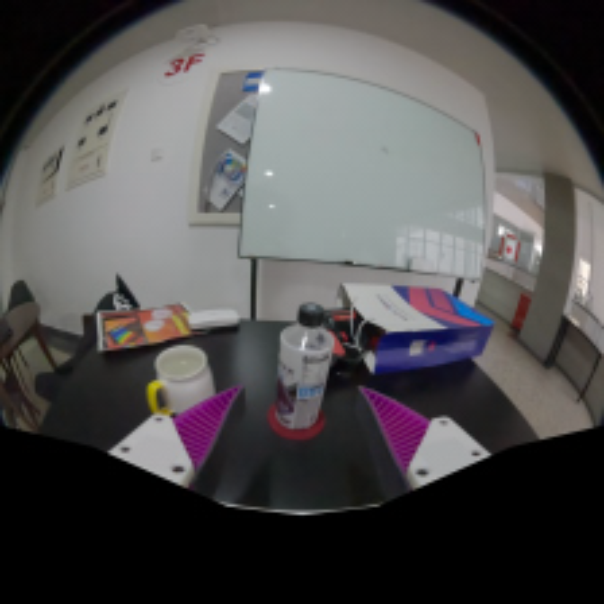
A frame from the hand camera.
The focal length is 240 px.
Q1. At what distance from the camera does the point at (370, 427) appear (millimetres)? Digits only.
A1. 120

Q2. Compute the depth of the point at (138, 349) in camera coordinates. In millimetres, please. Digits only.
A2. 428

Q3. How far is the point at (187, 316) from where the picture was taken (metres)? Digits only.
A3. 0.598

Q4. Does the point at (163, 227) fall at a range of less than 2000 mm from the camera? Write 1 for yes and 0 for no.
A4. 1

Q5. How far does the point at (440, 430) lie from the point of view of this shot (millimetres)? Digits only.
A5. 85

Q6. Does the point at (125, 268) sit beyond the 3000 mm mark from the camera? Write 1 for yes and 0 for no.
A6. 0

